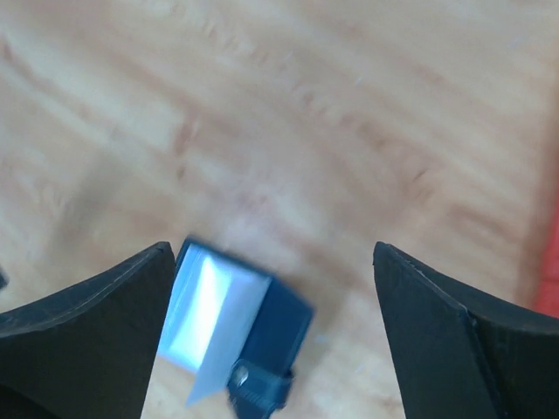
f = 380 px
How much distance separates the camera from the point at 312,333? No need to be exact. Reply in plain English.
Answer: Looks like 31 cm.
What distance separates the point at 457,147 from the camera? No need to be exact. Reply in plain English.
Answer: Roughly 30 cm from the viewpoint.
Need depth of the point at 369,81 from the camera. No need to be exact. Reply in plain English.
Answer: About 32 cm from the camera.
